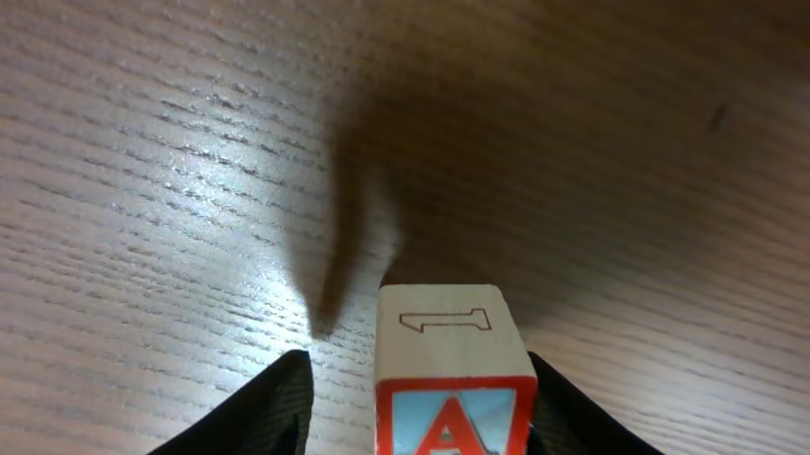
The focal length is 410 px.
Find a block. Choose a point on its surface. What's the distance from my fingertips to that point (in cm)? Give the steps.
Where the fingertips would meet: at (404, 373), depth ≈ 9.5 cm
Block: at (453, 372), depth ≈ 7.4 cm
Forward = object depth - fingertip depth = 7.4 - 9.5 = -2.1 cm
Right of the fingertips ≈ 0.9 cm
Down from the fingertips ≈ -0.8 cm
Distance = sqrt(forward^2 + right^2 + down^2) = sqrt((-2.1)^2 + 0.9^2 + (-0.8)^2) = 2.4 cm
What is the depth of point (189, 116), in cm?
8.0
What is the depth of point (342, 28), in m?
0.075
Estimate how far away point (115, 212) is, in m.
0.088
